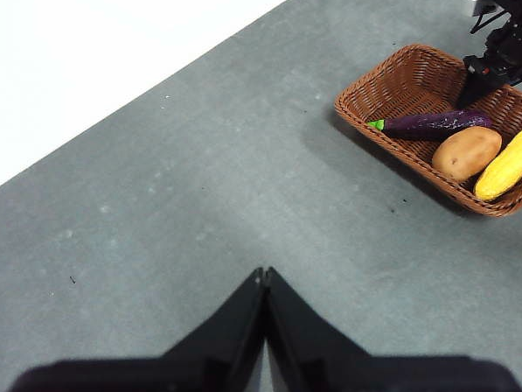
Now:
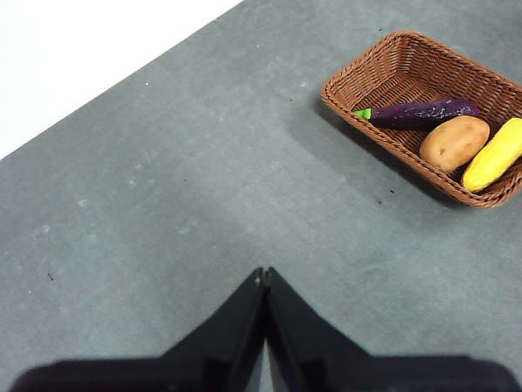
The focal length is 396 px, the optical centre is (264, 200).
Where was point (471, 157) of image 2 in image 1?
[484, 167]
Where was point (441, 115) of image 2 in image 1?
[453, 126]
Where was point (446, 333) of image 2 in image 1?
[458, 341]
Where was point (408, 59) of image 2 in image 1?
[421, 71]
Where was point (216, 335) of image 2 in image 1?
on the gripper
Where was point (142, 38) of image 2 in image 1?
[163, 53]
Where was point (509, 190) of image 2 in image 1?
[521, 199]
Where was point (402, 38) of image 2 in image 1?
[415, 51]
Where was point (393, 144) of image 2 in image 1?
[406, 154]
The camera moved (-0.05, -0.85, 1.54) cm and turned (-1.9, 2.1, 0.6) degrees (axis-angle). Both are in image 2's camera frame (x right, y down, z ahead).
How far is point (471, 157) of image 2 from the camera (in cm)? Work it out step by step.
In image 1: (484, 167)
Lens distortion: small
With the camera's turn undone = (484, 167) rotated by (1.9, -2.1, -0.6) degrees = (466, 152)
Parallax in x = 466 - 471 = -5 px, too small to triangulate
Estimated depth ≈ 51.4 cm
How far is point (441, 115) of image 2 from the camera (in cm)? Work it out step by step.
In image 1: (453, 126)
Lens distortion: small
With the camera's turn undone = (453, 126) rotated by (1.9, -2.1, -0.6) degrees = (436, 112)
Parallax in x = 436 - 441 = -5 px, too small to triangulate
Estimated depth ≈ 55.1 cm
